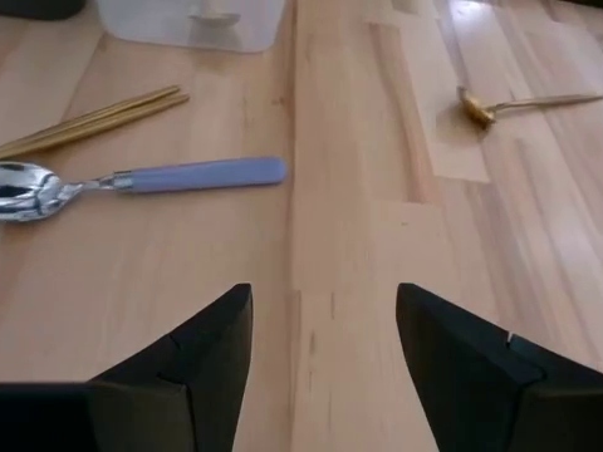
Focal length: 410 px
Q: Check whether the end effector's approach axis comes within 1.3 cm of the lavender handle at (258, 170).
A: No
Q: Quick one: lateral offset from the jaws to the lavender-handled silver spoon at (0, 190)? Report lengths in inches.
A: 5.8 in to the left
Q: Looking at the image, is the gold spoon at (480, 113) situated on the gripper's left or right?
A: Right
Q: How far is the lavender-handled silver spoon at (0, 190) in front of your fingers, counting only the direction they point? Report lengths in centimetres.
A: 8.6 cm
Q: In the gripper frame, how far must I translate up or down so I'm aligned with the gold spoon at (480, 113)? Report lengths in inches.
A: 1.2 in up
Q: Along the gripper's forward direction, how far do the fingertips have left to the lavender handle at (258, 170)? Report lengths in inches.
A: 5.2 in
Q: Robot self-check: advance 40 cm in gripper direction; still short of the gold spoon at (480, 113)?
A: No
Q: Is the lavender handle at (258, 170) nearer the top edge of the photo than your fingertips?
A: Yes
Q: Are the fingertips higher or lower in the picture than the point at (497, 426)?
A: Higher
